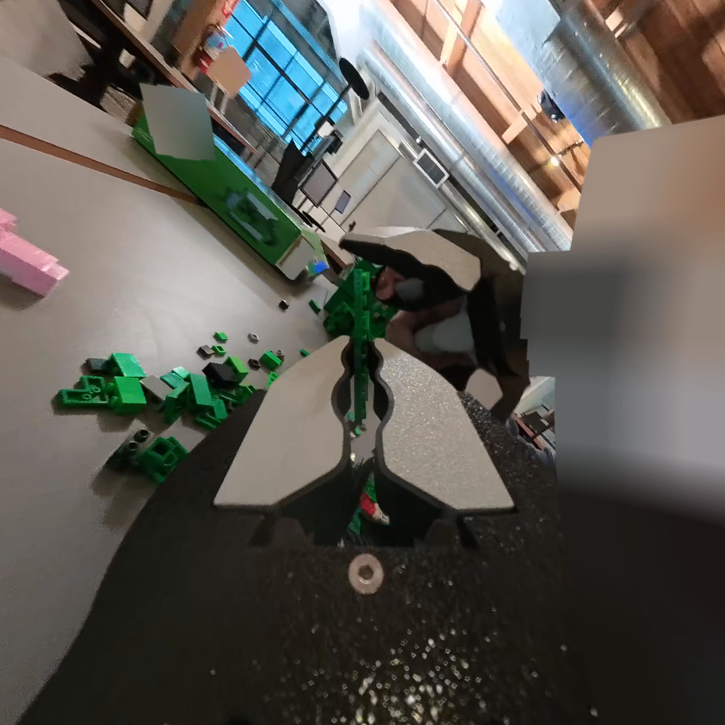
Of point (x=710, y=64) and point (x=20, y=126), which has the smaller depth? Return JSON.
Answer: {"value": "point (x=20, y=126)"}
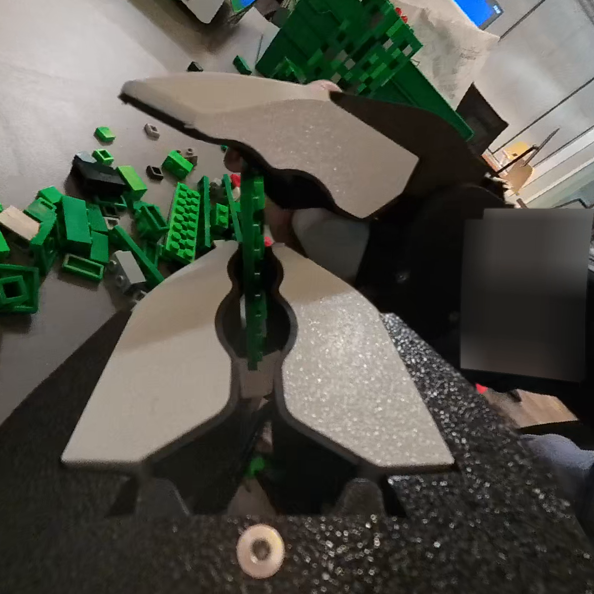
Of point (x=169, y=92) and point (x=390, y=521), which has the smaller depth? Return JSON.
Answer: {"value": "point (x=390, y=521)"}
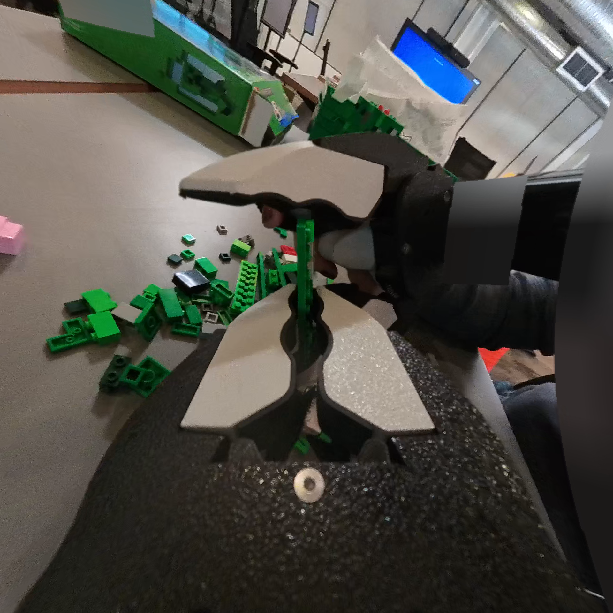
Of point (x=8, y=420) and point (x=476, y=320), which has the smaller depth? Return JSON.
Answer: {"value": "point (x=8, y=420)"}
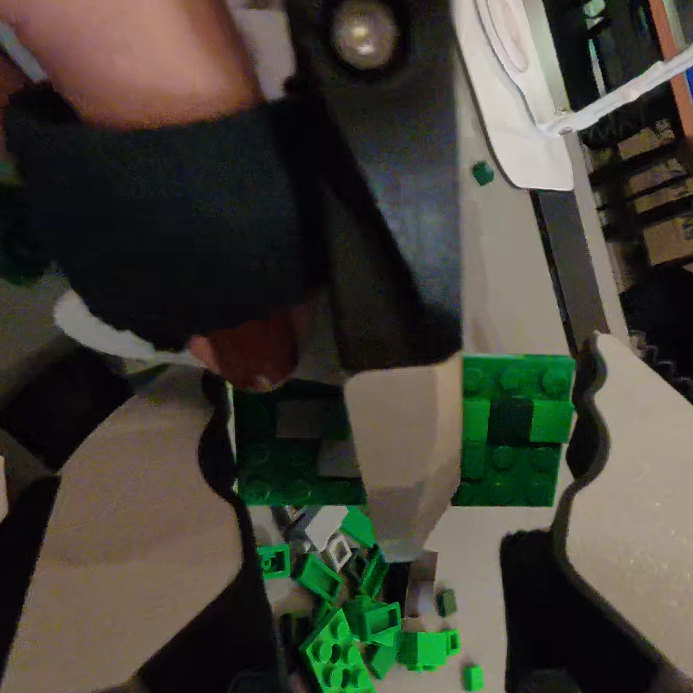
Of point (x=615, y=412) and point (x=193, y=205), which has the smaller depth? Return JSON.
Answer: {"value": "point (x=193, y=205)"}
